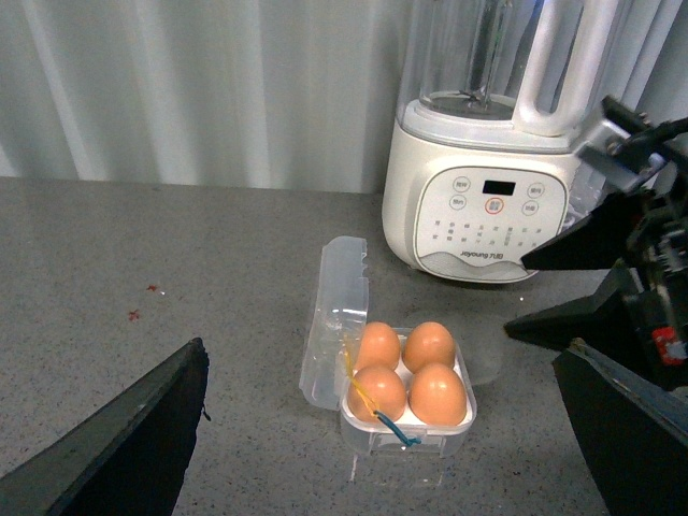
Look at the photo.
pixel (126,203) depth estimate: 67.5 centimetres
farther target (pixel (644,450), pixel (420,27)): pixel (420,27)
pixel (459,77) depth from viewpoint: 51.0 centimetres
